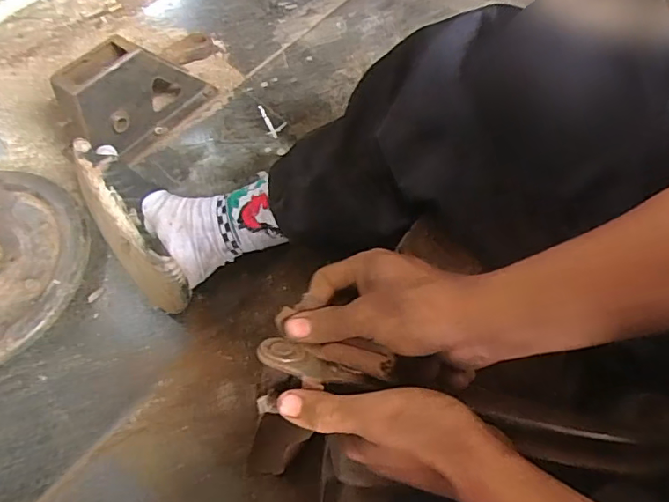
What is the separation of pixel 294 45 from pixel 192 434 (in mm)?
653

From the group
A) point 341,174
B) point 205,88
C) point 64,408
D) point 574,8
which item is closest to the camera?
point 341,174

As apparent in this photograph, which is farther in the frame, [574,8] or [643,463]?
[574,8]

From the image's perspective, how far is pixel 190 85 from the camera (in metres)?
0.814

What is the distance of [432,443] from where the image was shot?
0.291 m

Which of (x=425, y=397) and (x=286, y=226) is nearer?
(x=425, y=397)

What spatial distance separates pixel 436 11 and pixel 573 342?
788mm

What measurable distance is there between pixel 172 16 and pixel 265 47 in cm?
18.2

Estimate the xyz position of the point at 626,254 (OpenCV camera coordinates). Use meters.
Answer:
(0.160, 0.002, 0.285)

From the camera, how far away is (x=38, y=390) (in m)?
0.585

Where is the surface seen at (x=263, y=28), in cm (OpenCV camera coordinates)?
(-12.6, -39.4, 92.0)

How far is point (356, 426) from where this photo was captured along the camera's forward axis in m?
0.296

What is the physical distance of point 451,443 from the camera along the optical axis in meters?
0.287

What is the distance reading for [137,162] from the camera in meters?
0.768

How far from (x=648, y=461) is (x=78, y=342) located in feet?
1.916

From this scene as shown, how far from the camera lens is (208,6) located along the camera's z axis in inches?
36.88

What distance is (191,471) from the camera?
54.9cm

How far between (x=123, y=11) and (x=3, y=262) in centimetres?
52.5

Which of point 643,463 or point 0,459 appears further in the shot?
point 0,459

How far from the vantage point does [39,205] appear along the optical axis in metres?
0.687

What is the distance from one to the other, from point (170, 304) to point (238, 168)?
23.5 centimetres

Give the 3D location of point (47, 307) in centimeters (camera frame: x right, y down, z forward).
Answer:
(-33.8, 6.7, 60.9)

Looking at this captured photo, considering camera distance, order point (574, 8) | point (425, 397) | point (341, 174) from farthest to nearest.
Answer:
point (574, 8)
point (341, 174)
point (425, 397)
